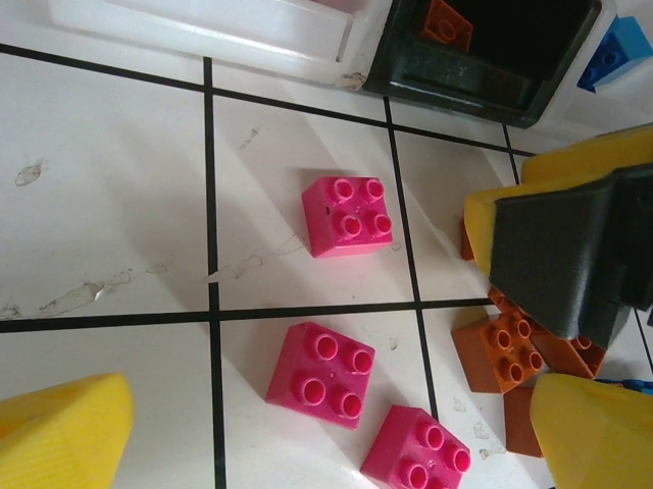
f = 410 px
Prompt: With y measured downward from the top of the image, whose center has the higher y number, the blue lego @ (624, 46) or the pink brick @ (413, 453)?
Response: the pink brick

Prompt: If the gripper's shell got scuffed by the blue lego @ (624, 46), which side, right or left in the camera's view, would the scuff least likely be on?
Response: left

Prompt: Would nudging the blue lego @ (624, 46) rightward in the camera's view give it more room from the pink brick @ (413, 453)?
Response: yes

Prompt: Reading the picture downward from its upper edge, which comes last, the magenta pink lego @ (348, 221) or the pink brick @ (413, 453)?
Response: the pink brick

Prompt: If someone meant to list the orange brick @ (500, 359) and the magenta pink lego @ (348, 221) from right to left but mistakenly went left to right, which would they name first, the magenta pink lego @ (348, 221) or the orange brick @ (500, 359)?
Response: the magenta pink lego

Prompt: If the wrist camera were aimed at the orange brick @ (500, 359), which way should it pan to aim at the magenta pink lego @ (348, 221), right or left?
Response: left

